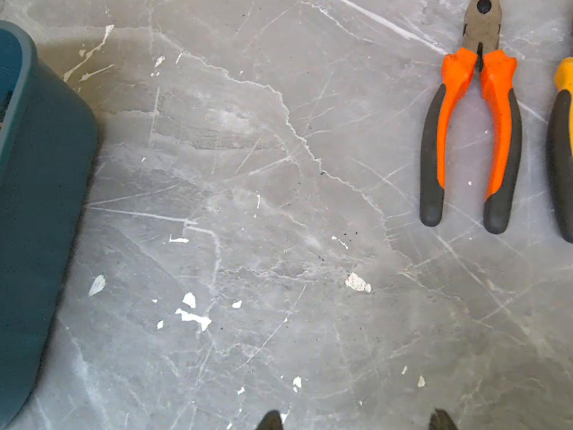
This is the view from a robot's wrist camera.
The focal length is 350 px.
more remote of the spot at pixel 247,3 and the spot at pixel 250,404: The spot at pixel 247,3.
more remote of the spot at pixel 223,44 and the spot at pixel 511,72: The spot at pixel 223,44.
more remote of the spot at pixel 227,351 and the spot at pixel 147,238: The spot at pixel 147,238.
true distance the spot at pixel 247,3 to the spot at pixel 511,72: 21.3 cm.
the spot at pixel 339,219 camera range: 21.1 cm.
